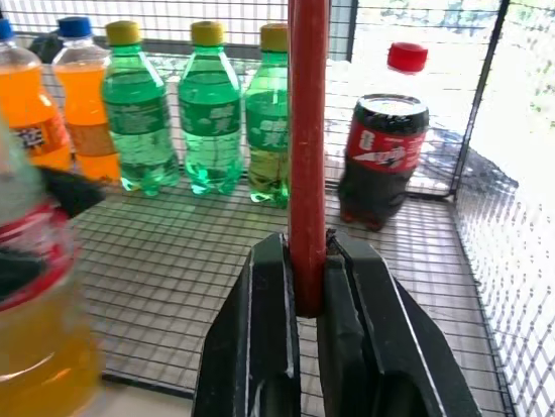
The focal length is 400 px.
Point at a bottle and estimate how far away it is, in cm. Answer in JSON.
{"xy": [210, 87], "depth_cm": 34.9}
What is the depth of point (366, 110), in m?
0.308
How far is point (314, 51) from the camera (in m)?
0.076
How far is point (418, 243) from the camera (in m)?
0.343
